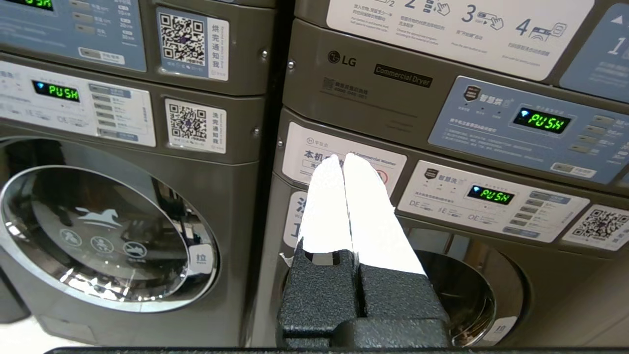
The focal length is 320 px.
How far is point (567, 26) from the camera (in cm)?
36.6
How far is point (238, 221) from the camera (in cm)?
68.6
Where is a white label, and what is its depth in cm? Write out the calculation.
Location: (514, 209)
Endpoints: (408, 185), (569, 222)
Size in pixels = sqrt((569 - 408)**2 + (222 - 185)**2) = 165 px
Real size ~ 28.4 cm
Depth = focal length * real size / size in pixels = 320 * 28.4 / 165 = 55.1 cm
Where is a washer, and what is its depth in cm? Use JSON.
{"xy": [128, 207], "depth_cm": 68.0}
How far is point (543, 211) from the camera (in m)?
0.528
